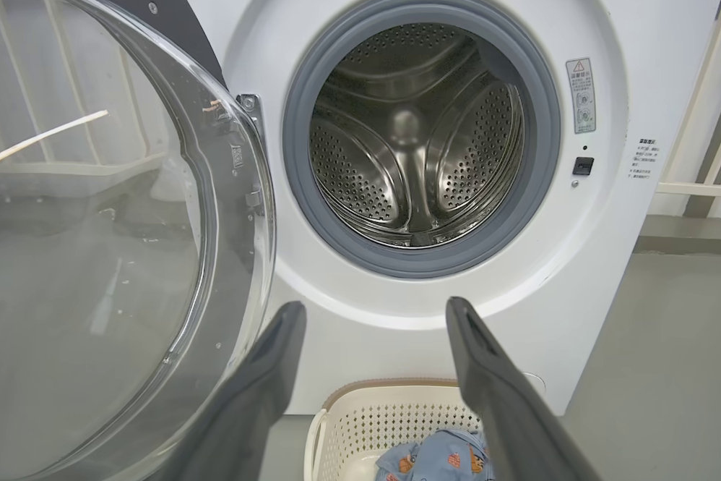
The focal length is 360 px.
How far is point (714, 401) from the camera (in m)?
0.665
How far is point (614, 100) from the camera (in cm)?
38.7
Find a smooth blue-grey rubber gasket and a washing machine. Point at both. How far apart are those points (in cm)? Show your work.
Smooth blue-grey rubber gasket: pixel (423, 263), depth ≈ 48.8 cm
Washing machine: pixel (413, 142), depth ≈ 72.0 cm
Gap across the image ≈ 23.5 cm
Depth gap = 72.0 - 48.8 = 23.2 cm
Distance = √(gap across the image² + depth gap²) = √(23.5² + 23.2²) = 33.0 cm
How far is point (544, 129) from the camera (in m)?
0.407
